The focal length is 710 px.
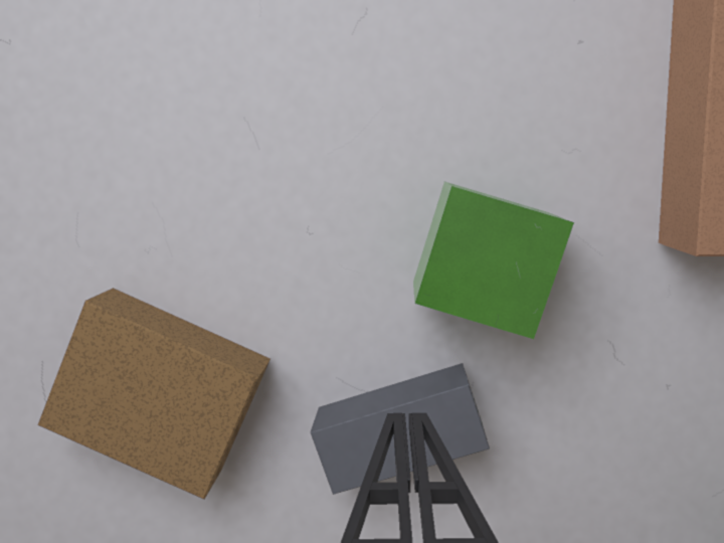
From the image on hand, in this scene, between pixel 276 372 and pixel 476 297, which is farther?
pixel 276 372

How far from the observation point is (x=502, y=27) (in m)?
0.30

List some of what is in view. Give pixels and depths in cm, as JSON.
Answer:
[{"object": "block", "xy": [365, 413], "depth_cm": 30.1}, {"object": "box", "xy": [153, 390], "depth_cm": 30.3}]

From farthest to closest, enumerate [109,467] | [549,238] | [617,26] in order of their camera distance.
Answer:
1. [109,467]
2. [617,26]
3. [549,238]

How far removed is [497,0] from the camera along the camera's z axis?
0.981 feet

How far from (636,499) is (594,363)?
6.9 centimetres

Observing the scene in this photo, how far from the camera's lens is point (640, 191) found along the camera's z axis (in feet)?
1.01

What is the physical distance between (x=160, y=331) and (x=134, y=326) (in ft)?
0.04

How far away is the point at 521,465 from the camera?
33.1 centimetres

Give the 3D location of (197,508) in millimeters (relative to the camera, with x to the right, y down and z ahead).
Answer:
(-80, 115, 345)

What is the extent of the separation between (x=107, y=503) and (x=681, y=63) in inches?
12.86

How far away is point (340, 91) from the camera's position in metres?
0.31

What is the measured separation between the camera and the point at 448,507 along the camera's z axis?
13.26 inches

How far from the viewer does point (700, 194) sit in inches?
10.49

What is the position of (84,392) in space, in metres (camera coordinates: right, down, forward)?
(-0.119, 0.052, 0.305)

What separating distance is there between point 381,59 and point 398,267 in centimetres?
9.1

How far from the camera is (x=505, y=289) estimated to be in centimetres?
27.0

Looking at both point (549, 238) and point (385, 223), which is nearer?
point (549, 238)
